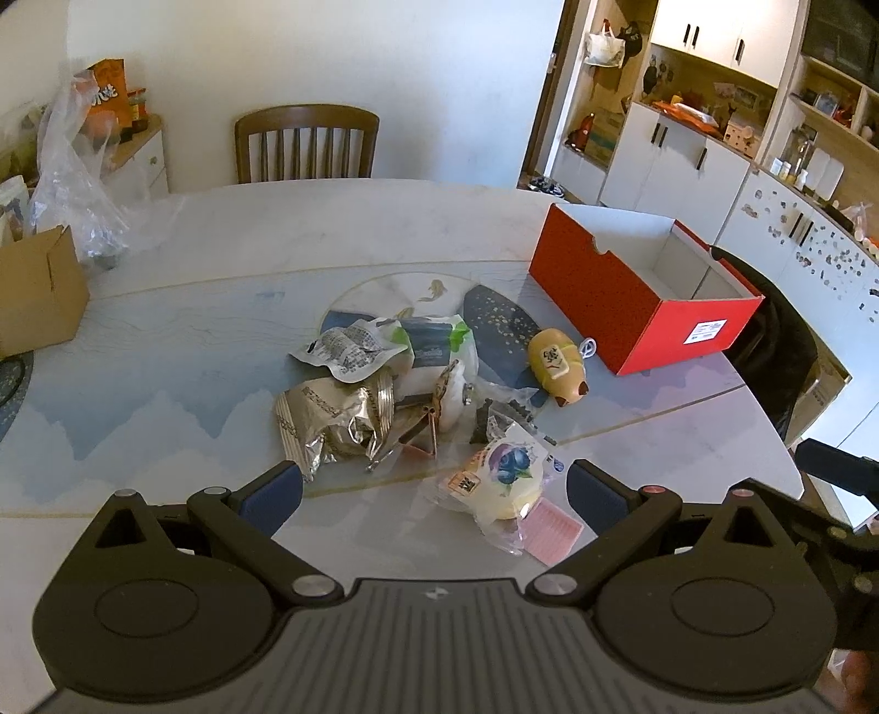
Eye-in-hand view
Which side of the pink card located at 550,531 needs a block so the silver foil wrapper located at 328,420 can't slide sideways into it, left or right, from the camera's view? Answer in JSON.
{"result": "left"}

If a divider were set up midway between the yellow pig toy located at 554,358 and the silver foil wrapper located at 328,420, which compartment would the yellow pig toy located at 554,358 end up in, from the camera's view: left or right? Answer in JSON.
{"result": "right"}

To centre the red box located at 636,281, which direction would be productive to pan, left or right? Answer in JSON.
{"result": "right"}

